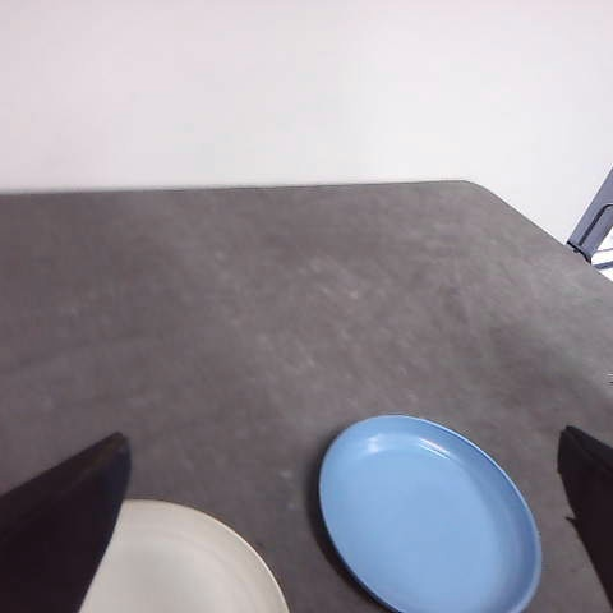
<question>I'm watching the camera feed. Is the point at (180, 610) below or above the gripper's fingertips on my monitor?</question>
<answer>Below</answer>
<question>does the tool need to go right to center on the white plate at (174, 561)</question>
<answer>No</answer>
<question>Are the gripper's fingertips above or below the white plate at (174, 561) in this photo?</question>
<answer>Above</answer>
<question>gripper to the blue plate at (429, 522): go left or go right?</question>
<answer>Right</answer>
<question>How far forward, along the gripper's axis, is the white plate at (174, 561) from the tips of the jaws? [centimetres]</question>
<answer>21.8cm</answer>
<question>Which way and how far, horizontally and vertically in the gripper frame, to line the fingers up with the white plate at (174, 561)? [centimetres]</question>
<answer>12.3cm to the left and 24.2cm down</answer>
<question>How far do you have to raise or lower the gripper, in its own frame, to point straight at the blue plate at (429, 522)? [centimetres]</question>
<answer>28.2cm down</answer>
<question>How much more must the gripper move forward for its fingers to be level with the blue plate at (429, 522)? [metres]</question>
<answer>0.303m</answer>
